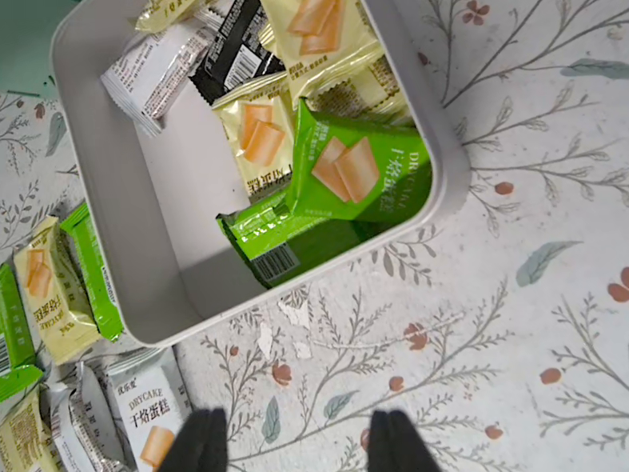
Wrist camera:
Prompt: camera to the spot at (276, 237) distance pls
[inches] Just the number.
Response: 11.0

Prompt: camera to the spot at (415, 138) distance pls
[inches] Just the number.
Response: 9.6

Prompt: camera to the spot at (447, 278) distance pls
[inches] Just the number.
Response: 10.8

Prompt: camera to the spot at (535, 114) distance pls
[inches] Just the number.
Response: 9.7

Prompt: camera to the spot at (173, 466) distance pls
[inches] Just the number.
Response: 3.3

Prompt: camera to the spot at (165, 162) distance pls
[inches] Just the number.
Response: 13.5

